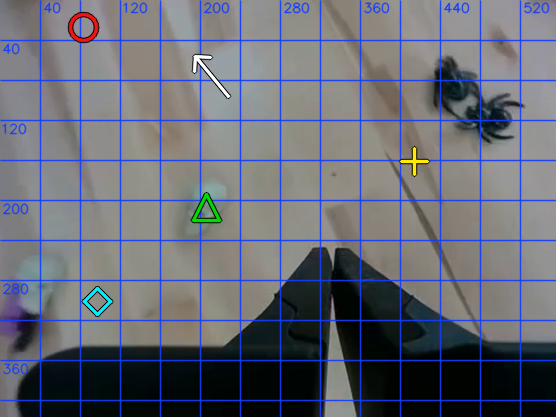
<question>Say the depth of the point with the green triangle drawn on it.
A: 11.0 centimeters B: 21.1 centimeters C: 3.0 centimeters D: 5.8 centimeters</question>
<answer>B</answer>
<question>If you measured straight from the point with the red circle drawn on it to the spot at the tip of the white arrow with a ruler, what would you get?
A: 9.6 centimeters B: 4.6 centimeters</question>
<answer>A</answer>
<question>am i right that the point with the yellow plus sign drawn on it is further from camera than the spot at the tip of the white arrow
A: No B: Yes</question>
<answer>A</answer>
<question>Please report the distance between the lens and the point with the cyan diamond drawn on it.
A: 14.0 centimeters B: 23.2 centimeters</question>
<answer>B</answer>
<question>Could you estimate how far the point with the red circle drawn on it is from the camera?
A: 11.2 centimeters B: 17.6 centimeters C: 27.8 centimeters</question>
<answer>C</answer>
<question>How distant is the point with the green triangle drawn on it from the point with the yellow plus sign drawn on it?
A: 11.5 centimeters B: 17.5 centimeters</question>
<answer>A</answer>
